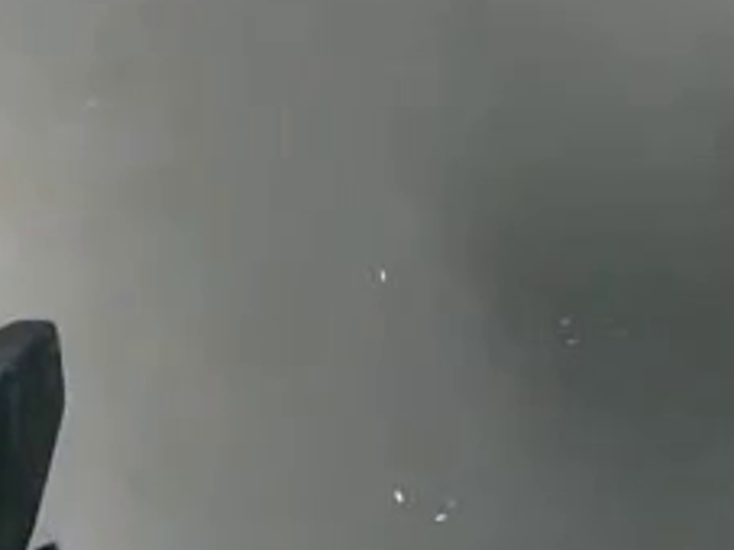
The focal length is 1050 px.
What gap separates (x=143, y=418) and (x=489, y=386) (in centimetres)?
7.1

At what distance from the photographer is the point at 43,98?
20.8 centimetres

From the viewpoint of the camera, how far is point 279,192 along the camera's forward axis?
190 mm

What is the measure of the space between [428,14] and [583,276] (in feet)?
0.165

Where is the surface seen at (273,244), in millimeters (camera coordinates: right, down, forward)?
(-17, -6, 192)

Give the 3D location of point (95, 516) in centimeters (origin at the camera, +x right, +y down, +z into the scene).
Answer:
(-5.5, 4.8, 21.5)

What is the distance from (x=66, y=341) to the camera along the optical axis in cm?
21.3

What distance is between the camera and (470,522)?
183 mm

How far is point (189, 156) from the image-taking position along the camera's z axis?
0.196 m

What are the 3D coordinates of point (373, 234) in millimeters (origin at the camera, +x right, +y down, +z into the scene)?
(1, -7, 184)

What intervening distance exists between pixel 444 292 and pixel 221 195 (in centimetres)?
4.6

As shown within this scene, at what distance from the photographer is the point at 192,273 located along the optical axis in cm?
19.9

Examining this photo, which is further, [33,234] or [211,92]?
[33,234]

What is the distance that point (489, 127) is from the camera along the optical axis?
0.173 meters

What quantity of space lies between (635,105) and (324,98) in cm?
5.4

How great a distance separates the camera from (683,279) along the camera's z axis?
0.538 ft

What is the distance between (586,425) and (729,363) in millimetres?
25

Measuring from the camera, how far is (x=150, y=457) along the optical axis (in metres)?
0.208

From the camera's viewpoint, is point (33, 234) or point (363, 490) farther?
point (33, 234)

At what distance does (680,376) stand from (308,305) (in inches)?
2.54
